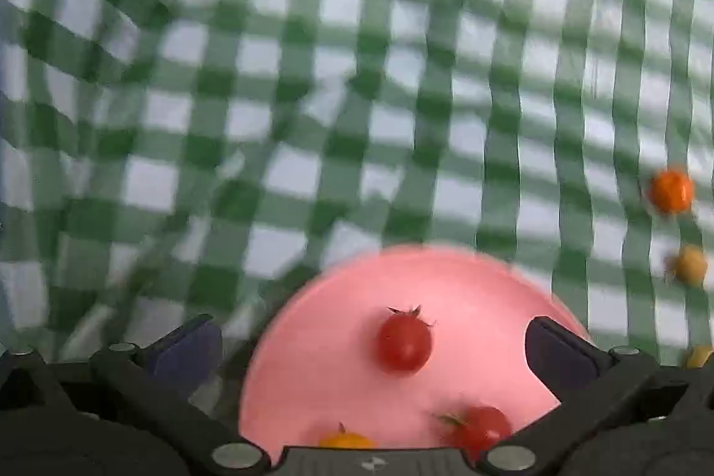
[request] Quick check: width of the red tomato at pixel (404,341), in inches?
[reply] 1.1
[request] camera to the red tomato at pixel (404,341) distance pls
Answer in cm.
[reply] 22.3
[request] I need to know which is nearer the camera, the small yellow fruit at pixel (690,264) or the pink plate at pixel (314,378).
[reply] pink plate
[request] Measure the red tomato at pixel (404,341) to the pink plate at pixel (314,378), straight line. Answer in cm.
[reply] 5.0
